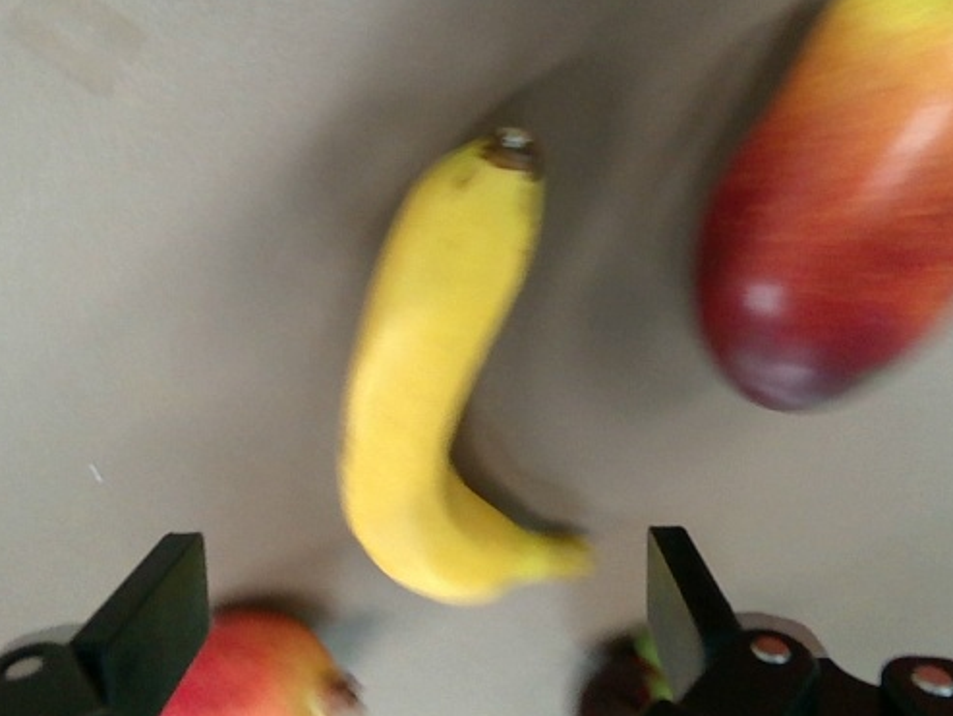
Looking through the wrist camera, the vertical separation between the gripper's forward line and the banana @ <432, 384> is 0.02m up.
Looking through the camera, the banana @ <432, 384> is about 0.22m away.
